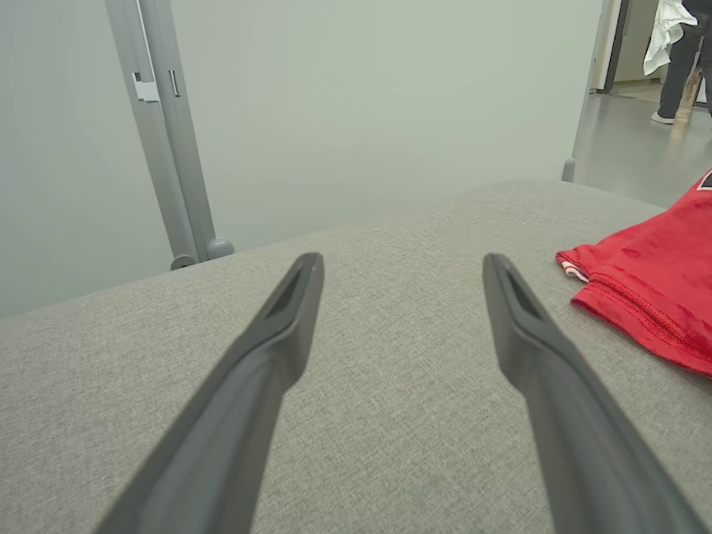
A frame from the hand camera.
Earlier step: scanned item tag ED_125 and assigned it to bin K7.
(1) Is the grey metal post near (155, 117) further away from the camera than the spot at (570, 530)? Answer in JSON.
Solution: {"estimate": true}
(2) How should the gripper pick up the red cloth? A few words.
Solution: Pinch an edge and lift gently
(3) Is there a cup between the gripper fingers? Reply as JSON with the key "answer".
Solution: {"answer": "no"}
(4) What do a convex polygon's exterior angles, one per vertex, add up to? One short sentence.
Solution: They add up to 360 degrees.
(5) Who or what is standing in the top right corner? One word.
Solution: Person
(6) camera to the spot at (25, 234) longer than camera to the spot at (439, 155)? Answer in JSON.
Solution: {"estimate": false}
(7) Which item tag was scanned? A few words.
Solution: Tag ED_125
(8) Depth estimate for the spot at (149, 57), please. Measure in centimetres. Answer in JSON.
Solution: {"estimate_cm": 52.8}
